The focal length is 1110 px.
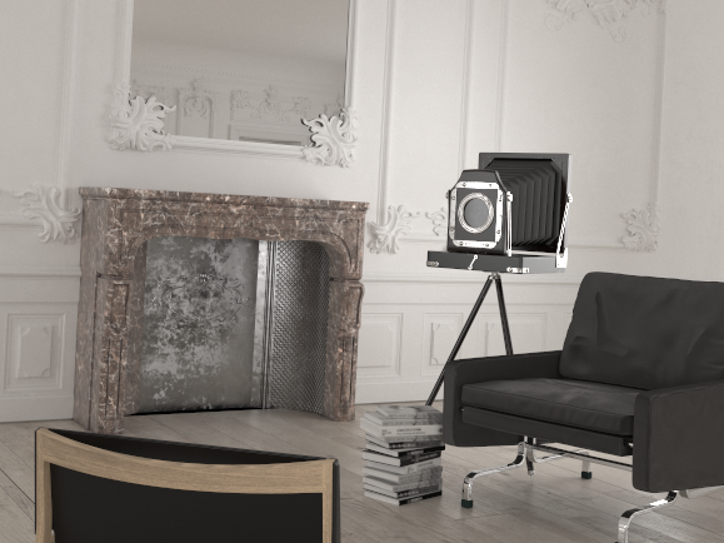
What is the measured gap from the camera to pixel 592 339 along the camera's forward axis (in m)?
4.91

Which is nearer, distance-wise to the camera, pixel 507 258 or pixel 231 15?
pixel 507 258

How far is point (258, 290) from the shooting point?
6.59 meters

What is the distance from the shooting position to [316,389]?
648 cm

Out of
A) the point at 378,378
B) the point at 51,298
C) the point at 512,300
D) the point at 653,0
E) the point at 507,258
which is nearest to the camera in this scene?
the point at 507,258

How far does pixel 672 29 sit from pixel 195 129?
12.5 feet

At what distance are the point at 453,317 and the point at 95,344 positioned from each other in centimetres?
246

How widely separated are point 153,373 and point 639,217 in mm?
3688

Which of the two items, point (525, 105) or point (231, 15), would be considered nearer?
point (231, 15)

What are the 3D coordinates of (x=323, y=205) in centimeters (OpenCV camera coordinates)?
(-21, -36, 611)

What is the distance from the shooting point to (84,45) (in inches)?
231

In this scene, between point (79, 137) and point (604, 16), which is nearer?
point (79, 137)

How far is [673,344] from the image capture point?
4660 millimetres

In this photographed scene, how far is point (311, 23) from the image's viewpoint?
653 cm

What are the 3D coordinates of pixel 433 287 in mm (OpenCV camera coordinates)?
(456, 98, 7063)

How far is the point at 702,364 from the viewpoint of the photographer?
4536mm

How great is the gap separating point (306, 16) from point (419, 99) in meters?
0.92

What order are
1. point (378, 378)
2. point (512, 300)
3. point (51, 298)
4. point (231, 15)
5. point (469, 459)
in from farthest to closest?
point (512, 300)
point (378, 378)
point (231, 15)
point (51, 298)
point (469, 459)

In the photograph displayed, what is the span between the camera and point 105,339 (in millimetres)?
5595

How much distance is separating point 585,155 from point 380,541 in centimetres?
430

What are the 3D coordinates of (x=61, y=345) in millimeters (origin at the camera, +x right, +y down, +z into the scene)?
(-1589, 391, 5926)

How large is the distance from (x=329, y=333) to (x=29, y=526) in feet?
8.51

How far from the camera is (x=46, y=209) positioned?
5805mm
